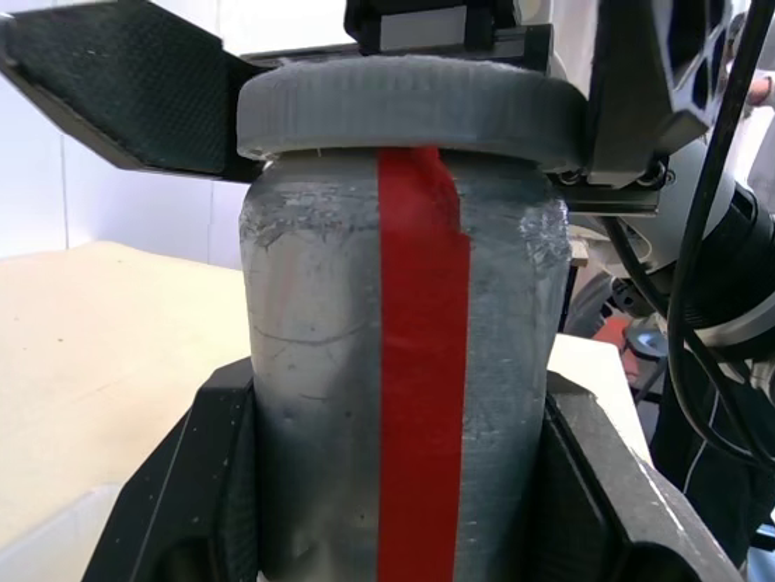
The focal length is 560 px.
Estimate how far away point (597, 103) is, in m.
0.064
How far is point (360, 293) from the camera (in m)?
0.062
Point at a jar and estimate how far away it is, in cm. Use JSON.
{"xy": [398, 407], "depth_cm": 6.5}
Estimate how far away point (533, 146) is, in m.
0.064
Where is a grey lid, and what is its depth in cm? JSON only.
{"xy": [412, 121], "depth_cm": 6.0}
